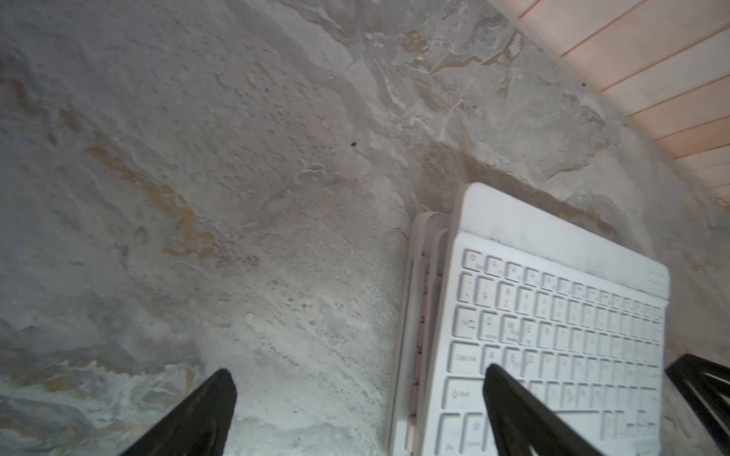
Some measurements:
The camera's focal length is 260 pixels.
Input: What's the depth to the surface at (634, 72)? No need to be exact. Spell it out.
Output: twenty-seven centimetres
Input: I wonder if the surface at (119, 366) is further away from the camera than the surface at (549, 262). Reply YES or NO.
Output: NO
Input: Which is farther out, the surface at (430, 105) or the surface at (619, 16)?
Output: the surface at (619, 16)
